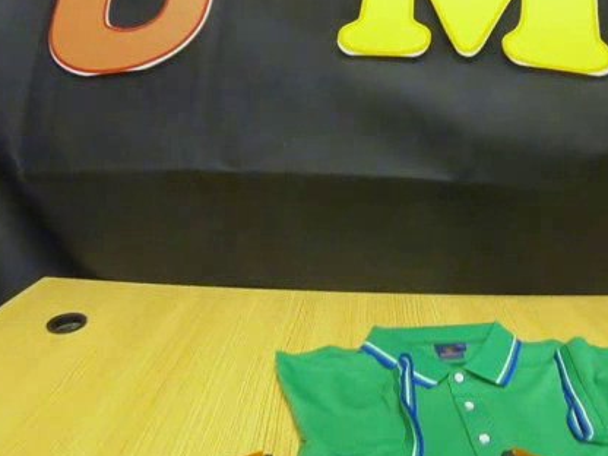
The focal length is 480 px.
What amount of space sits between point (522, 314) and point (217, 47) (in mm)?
531

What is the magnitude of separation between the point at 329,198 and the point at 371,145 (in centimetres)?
8.7

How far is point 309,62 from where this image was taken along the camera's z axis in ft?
1.729

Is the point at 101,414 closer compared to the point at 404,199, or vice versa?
the point at 101,414

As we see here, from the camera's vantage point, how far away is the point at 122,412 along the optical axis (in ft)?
1.134

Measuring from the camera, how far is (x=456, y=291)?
0.579m

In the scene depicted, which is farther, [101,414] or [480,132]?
[480,132]

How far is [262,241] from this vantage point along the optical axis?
0.588m

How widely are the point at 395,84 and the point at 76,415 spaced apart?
0.505 meters

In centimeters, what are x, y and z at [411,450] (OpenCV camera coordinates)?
(6.9, 17.5, 28.3)

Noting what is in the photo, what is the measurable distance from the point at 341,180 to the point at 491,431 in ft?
1.172

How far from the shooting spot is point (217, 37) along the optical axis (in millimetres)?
539

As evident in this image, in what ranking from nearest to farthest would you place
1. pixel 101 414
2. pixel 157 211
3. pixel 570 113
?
1. pixel 101 414
2. pixel 570 113
3. pixel 157 211

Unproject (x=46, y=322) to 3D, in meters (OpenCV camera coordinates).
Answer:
(-0.325, 0.118, 0.504)

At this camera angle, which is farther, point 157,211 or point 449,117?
point 157,211

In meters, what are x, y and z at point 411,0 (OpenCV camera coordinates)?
(0.112, -0.313, 0.489)

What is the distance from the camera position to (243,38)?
0.534m

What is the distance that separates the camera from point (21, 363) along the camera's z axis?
41.1 cm

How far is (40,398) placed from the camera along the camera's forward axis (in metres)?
0.358

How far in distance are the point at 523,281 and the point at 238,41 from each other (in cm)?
50.6

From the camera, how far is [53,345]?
451 mm

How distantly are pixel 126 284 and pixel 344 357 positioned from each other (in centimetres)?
35.6

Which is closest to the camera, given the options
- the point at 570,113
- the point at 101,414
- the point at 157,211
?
the point at 101,414
